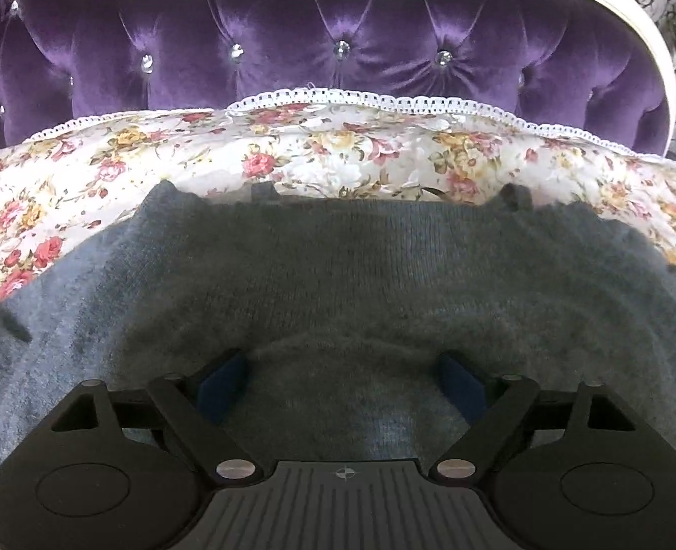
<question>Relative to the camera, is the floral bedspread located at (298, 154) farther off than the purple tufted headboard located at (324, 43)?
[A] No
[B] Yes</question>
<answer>[A] No</answer>
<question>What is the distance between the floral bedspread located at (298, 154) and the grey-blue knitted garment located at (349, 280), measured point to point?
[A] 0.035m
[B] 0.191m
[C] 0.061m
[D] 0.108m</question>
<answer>[D] 0.108m</answer>
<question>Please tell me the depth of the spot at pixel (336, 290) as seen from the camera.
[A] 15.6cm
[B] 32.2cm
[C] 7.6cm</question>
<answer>[A] 15.6cm</answer>
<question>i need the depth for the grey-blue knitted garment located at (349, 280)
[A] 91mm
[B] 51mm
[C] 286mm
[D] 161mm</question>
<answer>[D] 161mm</answer>
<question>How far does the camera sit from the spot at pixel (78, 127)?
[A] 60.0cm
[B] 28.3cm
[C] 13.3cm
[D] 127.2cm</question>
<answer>[B] 28.3cm</answer>
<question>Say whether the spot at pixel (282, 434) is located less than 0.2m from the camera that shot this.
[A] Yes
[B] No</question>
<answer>[A] Yes</answer>
